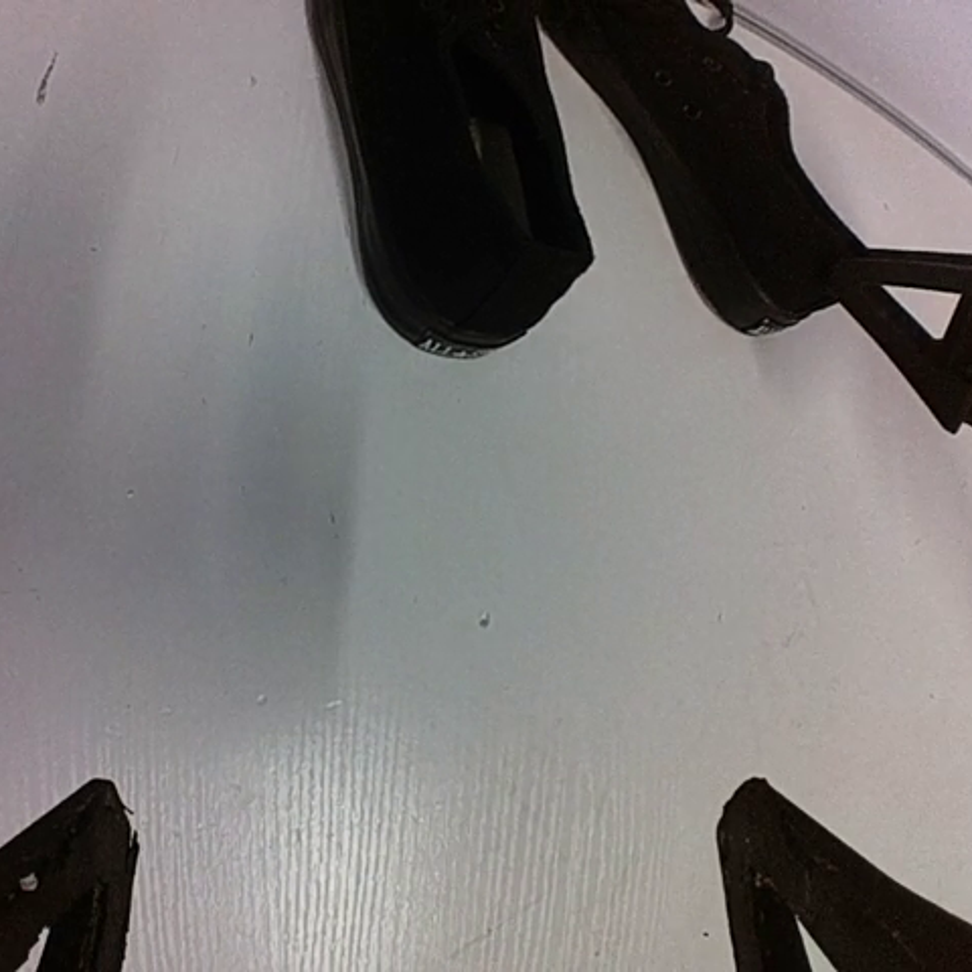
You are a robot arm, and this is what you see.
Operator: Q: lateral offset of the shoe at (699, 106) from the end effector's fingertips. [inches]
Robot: 4.8 to the right
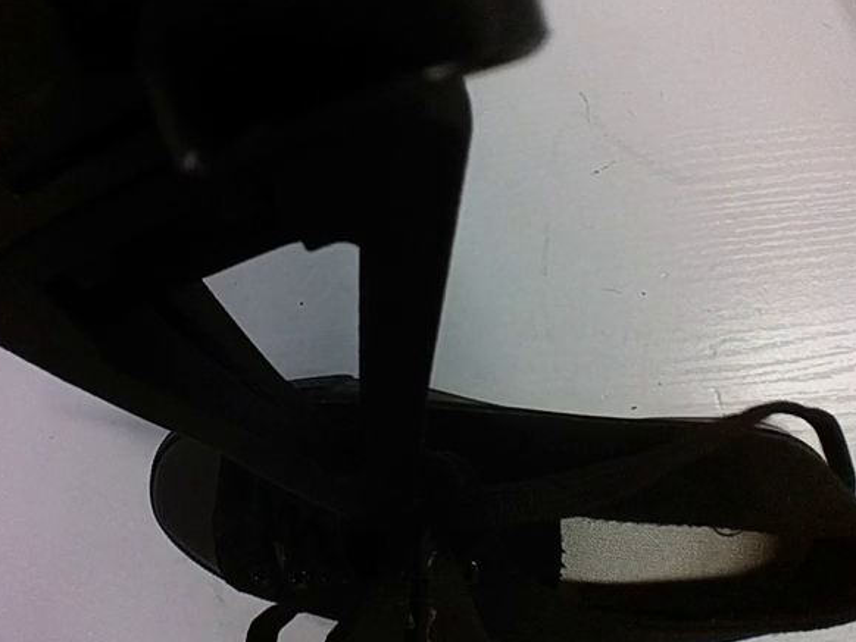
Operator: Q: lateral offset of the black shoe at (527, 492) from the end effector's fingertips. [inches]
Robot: 1.0 to the right
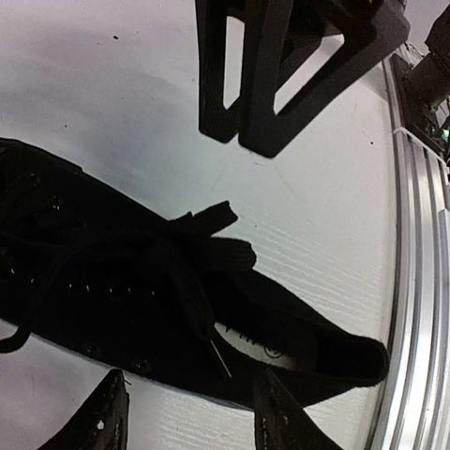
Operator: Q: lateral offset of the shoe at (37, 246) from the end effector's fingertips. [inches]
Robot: 2.5 to the left
